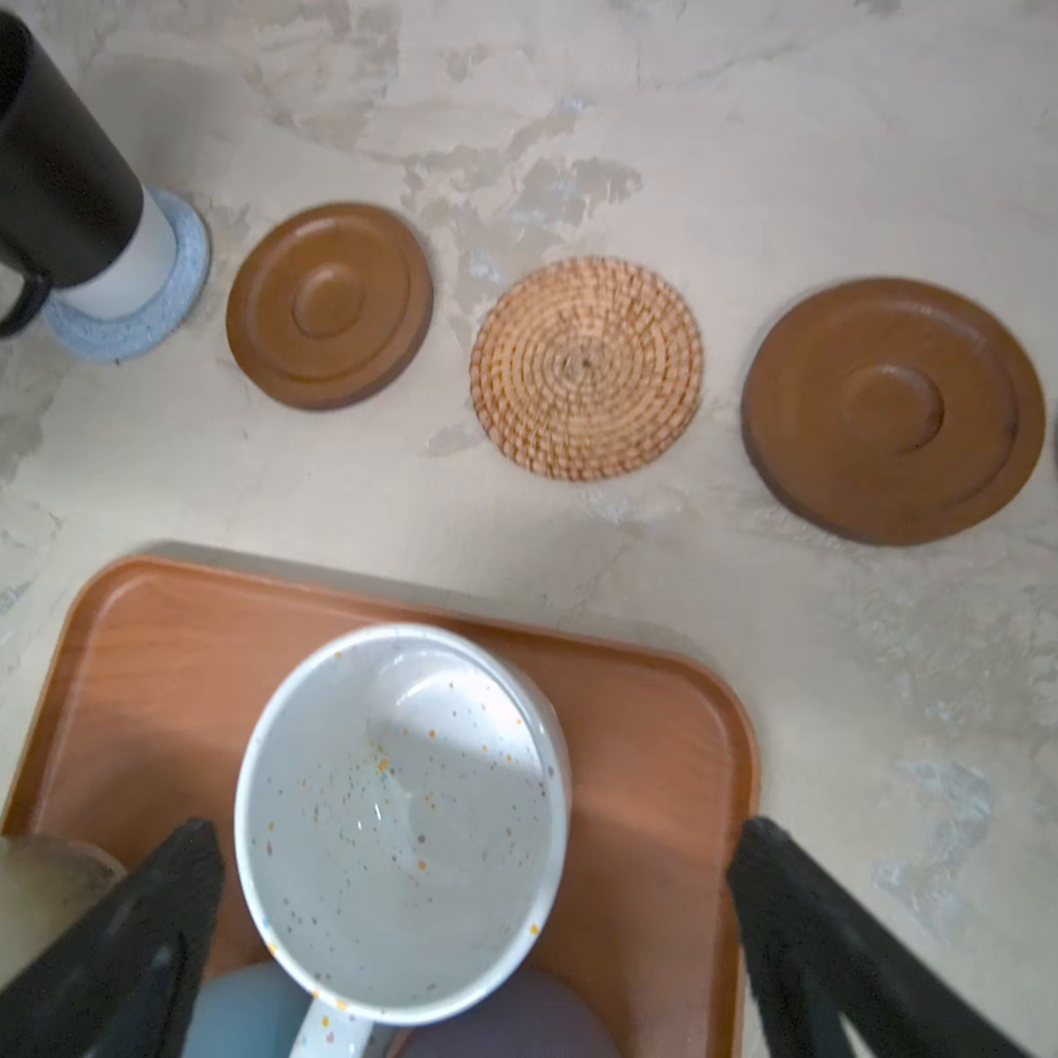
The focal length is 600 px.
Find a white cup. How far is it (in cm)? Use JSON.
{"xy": [400, 806], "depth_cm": 23.9}
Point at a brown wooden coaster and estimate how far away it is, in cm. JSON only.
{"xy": [894, 398], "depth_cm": 24.8}
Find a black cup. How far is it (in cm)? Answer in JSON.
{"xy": [12, 163], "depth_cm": 24.3}
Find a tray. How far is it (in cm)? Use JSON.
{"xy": [182, 644], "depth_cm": 28.0}
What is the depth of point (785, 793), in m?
0.23
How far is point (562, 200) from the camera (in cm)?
30.8
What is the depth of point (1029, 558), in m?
0.23
